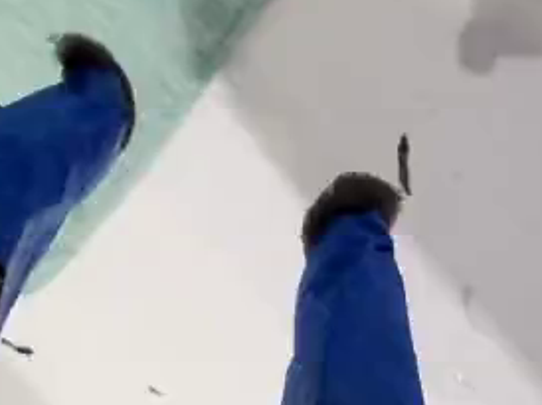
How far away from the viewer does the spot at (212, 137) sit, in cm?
Maybe 22.6 centimetres.
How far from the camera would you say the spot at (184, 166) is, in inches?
9.2 inches.
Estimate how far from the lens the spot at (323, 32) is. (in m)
Maybe 0.200 metres.
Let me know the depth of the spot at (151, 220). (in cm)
It's 24.8 centimetres away.
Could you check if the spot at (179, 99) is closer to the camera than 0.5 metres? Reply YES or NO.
YES.
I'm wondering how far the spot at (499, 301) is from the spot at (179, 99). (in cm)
I'd say 8.5 centimetres.
